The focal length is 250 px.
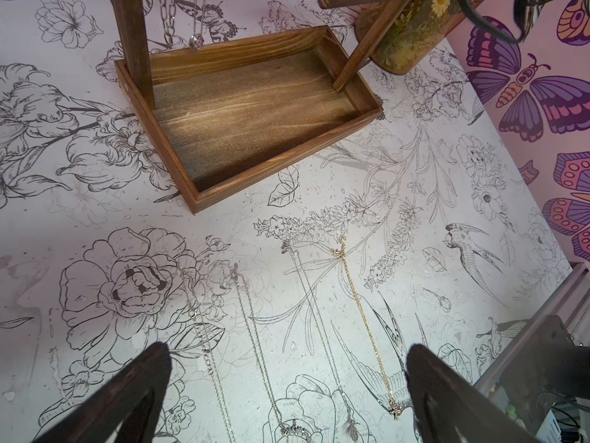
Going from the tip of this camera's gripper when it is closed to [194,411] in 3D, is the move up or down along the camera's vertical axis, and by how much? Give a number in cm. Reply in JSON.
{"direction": "down", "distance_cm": 10.2}

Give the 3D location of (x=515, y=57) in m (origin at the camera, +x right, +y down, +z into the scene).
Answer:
(0.488, -0.340, 0.553)

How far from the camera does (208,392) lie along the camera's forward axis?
0.717ft

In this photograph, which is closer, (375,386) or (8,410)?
(8,410)

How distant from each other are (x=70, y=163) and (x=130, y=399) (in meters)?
0.24

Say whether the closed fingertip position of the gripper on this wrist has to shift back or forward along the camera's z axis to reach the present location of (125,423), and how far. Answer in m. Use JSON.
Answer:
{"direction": "back", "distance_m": 0.024}

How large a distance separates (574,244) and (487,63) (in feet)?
1.41

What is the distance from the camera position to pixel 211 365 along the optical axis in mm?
225

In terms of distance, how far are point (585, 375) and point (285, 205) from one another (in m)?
0.45

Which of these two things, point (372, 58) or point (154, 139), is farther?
point (372, 58)

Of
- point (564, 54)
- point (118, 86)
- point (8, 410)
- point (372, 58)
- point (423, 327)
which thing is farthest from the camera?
point (564, 54)

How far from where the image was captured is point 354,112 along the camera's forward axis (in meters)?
0.39

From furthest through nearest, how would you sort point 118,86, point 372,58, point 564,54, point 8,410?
point 564,54
point 372,58
point 118,86
point 8,410

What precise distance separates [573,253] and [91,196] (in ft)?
2.87

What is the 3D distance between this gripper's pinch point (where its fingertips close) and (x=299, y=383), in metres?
0.19

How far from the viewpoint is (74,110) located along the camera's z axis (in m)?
0.24

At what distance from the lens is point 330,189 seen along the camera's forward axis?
335mm

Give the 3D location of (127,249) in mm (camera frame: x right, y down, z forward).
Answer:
(-152, 24, 223)

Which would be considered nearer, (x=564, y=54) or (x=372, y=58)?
(x=372, y=58)

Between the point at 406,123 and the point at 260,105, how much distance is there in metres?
0.28

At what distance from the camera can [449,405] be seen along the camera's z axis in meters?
0.08

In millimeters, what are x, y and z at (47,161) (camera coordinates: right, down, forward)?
(-222, -51, 216)

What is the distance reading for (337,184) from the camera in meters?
0.34

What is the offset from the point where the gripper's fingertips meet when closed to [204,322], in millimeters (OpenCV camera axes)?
(-83, 40, 136)

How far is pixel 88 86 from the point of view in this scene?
247 millimetres

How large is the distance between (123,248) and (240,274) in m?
0.11

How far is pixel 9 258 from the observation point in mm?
189
